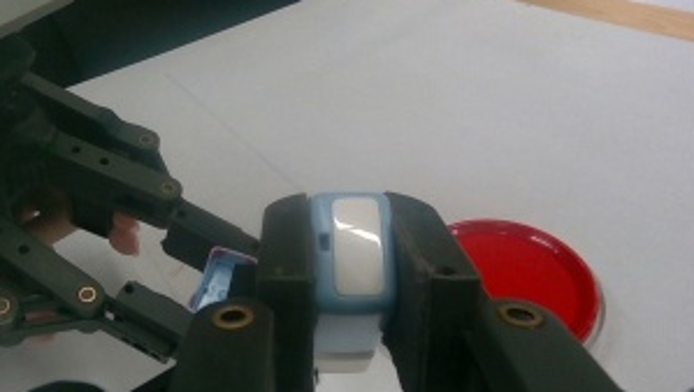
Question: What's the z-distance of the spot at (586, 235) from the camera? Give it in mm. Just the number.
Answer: 248

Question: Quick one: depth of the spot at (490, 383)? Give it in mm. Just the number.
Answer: 67

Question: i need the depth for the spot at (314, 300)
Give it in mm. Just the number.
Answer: 77

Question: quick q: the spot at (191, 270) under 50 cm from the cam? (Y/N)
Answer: Y

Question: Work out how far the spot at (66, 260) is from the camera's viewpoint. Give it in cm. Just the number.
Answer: 13.8

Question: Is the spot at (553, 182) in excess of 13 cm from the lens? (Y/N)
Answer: Y

